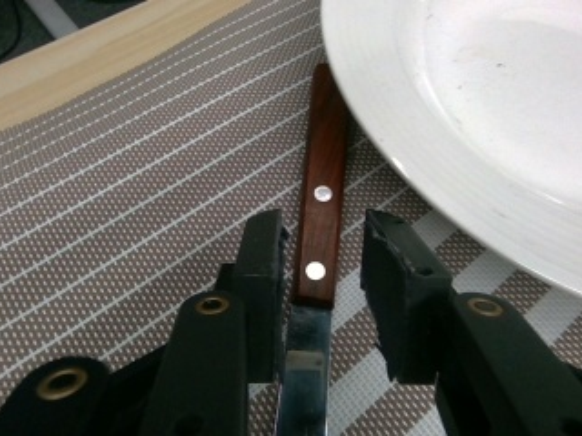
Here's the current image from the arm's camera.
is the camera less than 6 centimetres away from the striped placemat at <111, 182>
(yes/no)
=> no
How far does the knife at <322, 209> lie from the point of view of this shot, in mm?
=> Somewhere near 131 millimetres.
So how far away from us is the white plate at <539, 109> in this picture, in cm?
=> 16 centimetres.
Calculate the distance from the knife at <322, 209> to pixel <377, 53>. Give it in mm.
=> My estimate is 56 millimetres.
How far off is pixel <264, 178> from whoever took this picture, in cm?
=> 14 centimetres, roughly.
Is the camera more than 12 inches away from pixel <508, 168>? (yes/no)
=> no
